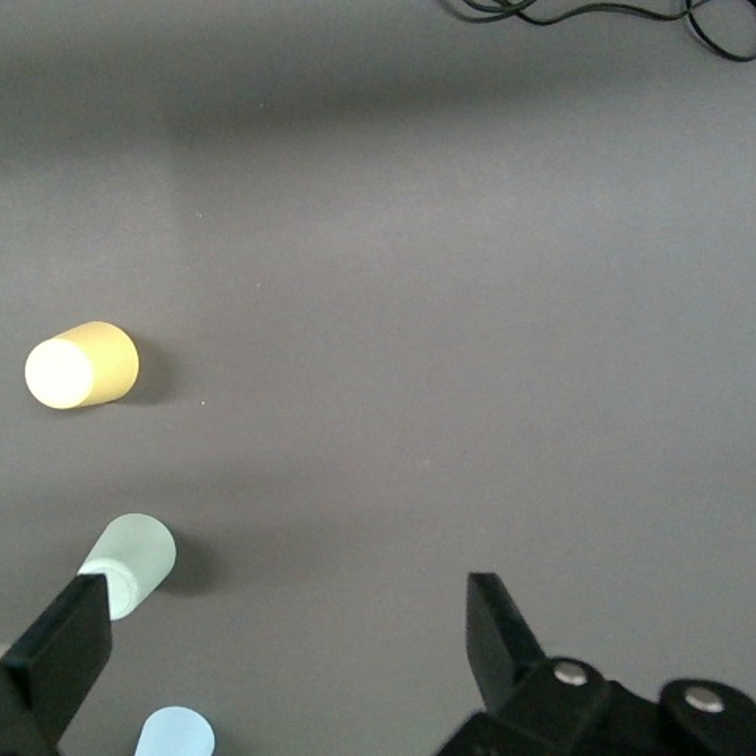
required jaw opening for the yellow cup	6.5 cm
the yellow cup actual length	10.0 cm
